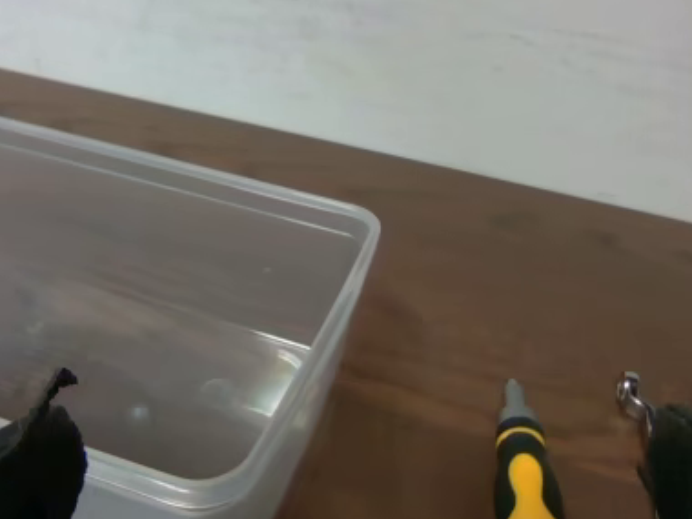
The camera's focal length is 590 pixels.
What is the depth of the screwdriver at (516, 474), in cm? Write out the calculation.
Actual size: about 2.5 cm
Edge pixels: (495, 476), (550, 471)
Size in pixels = sqrt((550 - 495)^2 + (476 - 471)^2) = 55 px
Depth = focal length * actual size / size in pixels = 590 * 2.5 / 55 = 26.8 cm
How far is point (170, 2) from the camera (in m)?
0.615
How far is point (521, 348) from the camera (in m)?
0.385
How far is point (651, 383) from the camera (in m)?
0.371
